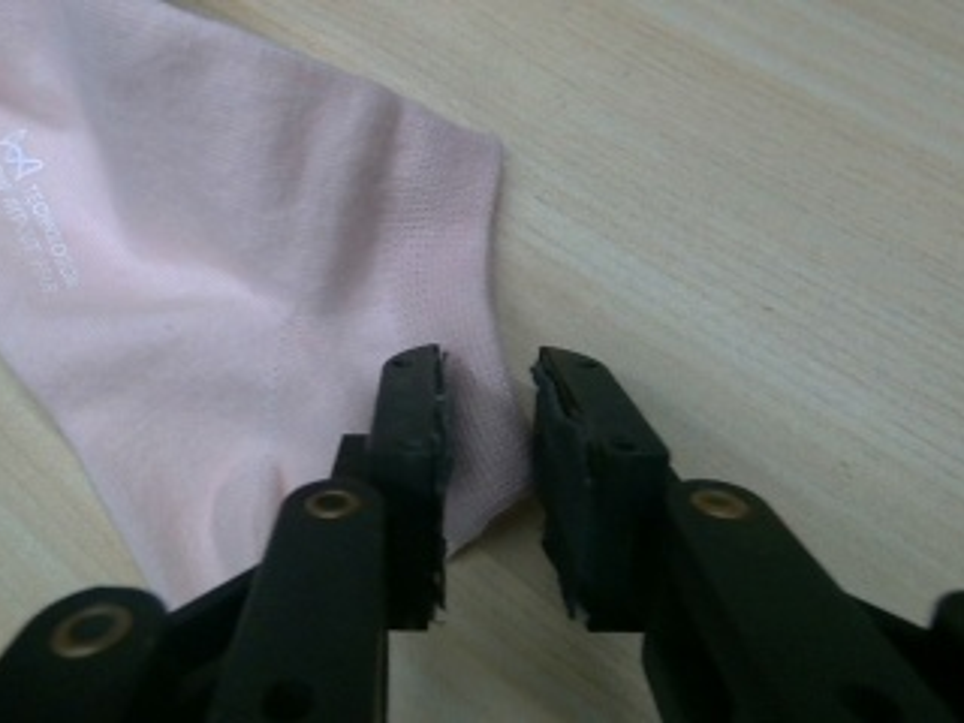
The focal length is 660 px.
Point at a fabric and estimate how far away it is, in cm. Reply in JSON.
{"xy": [206, 212], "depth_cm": 12.6}
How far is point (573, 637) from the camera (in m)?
0.106
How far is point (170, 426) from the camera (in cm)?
10.2
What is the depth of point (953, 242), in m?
0.113
